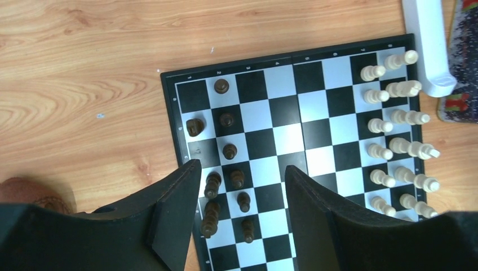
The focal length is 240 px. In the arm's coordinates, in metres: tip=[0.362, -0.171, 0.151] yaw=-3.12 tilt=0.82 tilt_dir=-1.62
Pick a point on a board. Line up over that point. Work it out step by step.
Board: pixel (292, 99)
Where the gripper would land: (236, 148)
Gap right in the picture ~ 0.061 m
Gap up in the picture ~ 0.055 m
Picture right, in the arm's axes = (cos(yaw), sin(yaw)) = (cos(-3.12), sin(-3.12)) = (-1.000, -0.022)
Picture up, in the arm's axes = (-sin(yaw), cos(yaw)) = (0.022, -1.000)
Move = gap right * picture right + gap up * picture up = 0.061 * (-1.000, -0.022) + 0.055 * (0.022, -1.000) = (-0.060, -0.056) m
New position = tip + move = (0.362, -0.171) + (-0.060, -0.056) = (0.302, -0.227) m
Distance to move = sqrt((-0.060)**2 + (-0.056)**2) = 0.082 m
Lined up already (within 0.02 m)? 0.082 >= 0.02, so no
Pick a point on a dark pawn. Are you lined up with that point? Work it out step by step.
Dark pawn: pixel (213, 208)
Where the gripper would land: (236, 148)
Gap right in the picture ~ -0.024 m
Gap up in the picture ~ -0.065 m
Picture right, in the arm's axes = (cos(yaw), sin(yaw)) = (cos(-3.12), sin(-3.12)) = (-1.000, -0.022)
Picture up, in the arm's axes = (-sin(yaw), cos(yaw)) = (0.022, -1.000)
Move = gap right * picture right + gap up * picture up = -0.024 * (-1.000, -0.022) + (-0.065) * (0.022, -1.000) = (0.023, 0.066) m
New position = tip + move = (0.362, -0.171) + (0.023, 0.066) = (0.385, -0.105) m
Distance to move = sqrt(0.023**2 + 0.066**2) = 0.070 m
Lined up (within 0.02 m)? 0.070 >= 0.02, so no
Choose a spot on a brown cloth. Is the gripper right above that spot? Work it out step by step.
Brown cloth: pixel (20, 191)
Where the gripper would land: (236, 148)
Gap right in the picture ~ -0.225 m
Gap up in the picture ~ -0.046 m
Picture right, in the arm's axes = (cos(yaw), sin(yaw)) = (cos(-3.12), sin(-3.12)) = (-1.000, -0.022)
Picture up, in the arm's axes = (-sin(yaw), cos(yaw)) = (0.022, -1.000)
Move = gap right * picture right + gap up * picture up = -0.225 * (-1.000, -0.022) + (-0.046) * (0.022, -1.000) = (0.224, 0.051) m
New position = tip + move = (0.362, -0.171) + (0.224, 0.051) = (0.586, -0.120) m
Distance to move = sqrt(0.224**2 + 0.051**2) = 0.230 m
Lined up (within 0.02 m)? 0.230 >= 0.02, so no
